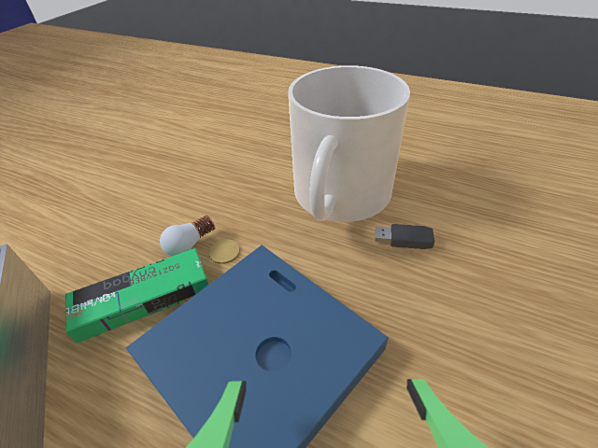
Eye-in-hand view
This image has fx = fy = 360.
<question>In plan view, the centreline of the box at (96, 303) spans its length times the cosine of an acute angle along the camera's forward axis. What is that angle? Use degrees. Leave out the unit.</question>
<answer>67</answer>
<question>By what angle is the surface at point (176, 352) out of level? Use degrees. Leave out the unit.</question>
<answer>0</answer>
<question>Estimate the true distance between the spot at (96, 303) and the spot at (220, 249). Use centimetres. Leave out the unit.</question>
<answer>9</answer>
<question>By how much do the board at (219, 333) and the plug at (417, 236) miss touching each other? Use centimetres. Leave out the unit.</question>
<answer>7</answer>
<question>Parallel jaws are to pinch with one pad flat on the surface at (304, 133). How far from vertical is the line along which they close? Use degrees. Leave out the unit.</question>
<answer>90</answer>
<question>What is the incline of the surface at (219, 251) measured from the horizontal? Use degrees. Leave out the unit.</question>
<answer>0</answer>
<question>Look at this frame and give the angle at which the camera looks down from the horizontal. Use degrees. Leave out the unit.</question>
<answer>45</answer>
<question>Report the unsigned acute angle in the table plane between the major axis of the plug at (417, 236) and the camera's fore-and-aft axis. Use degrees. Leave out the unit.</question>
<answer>80</answer>
